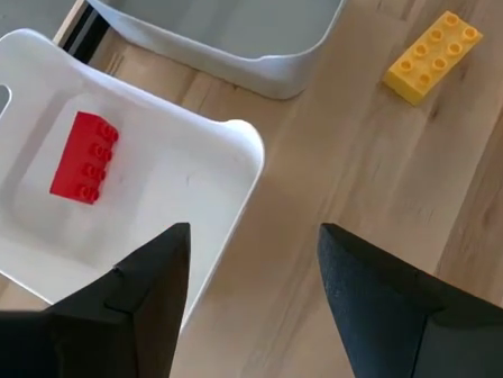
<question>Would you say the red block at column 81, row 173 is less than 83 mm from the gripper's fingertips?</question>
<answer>No</answer>
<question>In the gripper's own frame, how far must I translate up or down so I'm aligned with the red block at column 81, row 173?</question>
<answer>You'd move 31 mm down.</answer>
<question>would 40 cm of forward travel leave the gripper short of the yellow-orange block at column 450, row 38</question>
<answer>No</answer>
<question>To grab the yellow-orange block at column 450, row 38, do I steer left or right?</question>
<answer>Confirmed: right.</answer>
